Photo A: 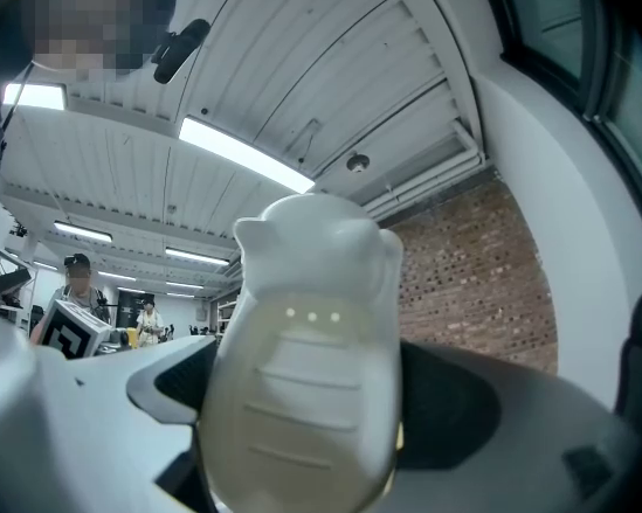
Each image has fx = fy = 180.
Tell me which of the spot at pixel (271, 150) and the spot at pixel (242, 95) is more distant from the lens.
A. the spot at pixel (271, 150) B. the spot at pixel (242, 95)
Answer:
A
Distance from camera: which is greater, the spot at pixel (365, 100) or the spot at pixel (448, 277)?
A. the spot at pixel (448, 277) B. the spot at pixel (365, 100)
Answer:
A
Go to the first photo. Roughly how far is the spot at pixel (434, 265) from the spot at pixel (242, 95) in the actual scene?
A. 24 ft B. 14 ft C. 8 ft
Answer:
C
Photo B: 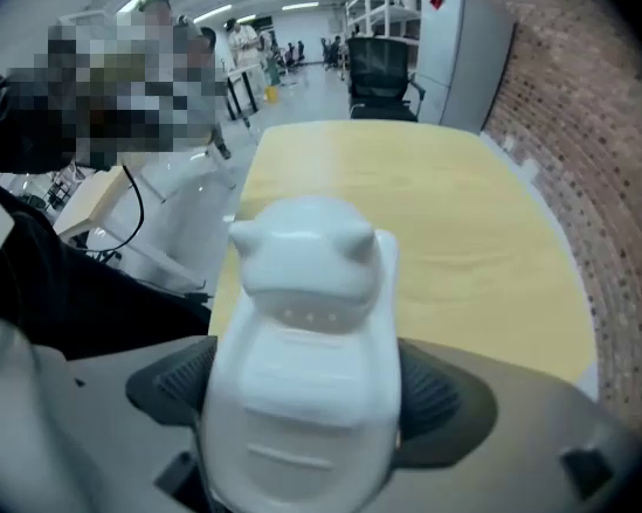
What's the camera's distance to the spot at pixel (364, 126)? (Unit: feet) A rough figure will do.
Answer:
1 ft.
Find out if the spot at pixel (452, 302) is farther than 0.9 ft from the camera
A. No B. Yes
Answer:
A
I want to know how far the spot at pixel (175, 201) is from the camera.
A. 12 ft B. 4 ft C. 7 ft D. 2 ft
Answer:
B
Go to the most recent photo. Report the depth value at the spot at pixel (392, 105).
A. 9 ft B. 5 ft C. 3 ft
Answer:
C
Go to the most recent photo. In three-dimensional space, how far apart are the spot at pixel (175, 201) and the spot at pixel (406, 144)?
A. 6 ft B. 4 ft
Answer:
A
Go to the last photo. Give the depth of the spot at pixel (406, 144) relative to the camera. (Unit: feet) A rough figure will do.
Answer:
1 ft.
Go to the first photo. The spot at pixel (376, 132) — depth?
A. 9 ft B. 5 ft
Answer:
B
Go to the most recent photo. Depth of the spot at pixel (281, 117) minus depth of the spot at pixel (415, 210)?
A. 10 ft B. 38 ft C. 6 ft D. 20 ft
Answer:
C
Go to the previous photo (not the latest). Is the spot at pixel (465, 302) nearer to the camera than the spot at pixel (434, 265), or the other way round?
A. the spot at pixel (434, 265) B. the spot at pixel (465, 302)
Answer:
B
